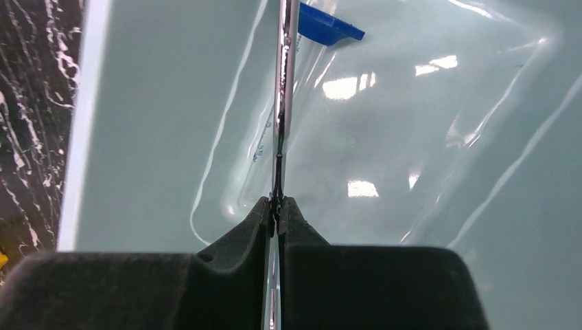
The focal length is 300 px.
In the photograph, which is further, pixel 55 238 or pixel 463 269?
pixel 55 238

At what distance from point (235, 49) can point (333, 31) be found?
0.206 ft

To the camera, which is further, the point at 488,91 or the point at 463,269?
the point at 488,91

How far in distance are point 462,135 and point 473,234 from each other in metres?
0.078

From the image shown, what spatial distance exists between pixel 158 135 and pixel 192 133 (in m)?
0.031

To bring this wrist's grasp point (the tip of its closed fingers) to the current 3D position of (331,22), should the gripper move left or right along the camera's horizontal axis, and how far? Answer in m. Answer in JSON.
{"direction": "right", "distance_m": 0.031}

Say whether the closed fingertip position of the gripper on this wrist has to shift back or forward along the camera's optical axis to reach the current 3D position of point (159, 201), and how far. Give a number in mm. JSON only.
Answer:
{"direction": "forward", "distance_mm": 48}

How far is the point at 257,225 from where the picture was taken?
10.1 centimetres

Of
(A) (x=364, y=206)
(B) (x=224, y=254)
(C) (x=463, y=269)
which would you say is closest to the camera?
(C) (x=463, y=269)

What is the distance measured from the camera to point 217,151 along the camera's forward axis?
0.234 m

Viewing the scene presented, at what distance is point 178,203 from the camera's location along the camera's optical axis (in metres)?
0.218

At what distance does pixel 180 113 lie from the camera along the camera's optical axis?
0.174m

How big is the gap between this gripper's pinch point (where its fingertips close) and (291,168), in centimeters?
10.9

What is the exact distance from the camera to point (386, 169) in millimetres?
233

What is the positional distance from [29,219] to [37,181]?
6.8 centimetres

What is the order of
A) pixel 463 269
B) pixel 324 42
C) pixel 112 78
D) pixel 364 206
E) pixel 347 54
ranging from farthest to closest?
pixel 364 206, pixel 347 54, pixel 324 42, pixel 112 78, pixel 463 269

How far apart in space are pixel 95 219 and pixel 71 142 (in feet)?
0.147

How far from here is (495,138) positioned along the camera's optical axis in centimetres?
20.3

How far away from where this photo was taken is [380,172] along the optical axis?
0.235 m

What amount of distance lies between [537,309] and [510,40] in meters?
0.202

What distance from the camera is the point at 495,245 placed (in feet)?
0.736

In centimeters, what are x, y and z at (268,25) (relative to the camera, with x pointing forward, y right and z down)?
(20.5, -1.6, -9.8)

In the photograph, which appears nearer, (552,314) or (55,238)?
(552,314)

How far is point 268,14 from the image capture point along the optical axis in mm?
199

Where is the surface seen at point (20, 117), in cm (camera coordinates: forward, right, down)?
(34.8, -32.0, -5.9)

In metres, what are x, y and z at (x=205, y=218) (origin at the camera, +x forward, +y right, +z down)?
(0.263, -0.076, 0.045)

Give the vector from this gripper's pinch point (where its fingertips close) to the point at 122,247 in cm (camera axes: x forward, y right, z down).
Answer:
(3.3, -9.7, 3.2)
